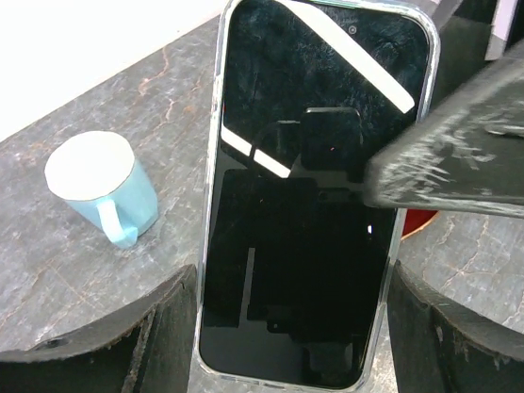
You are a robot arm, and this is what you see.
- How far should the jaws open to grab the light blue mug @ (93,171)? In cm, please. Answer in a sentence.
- From the image, the width of the light blue mug @ (93,171) is estimated at 7.9 centimetres.
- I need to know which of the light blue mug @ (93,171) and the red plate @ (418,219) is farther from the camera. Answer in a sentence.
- Comparing the red plate @ (418,219) and the light blue mug @ (93,171), the more distant object is the red plate.
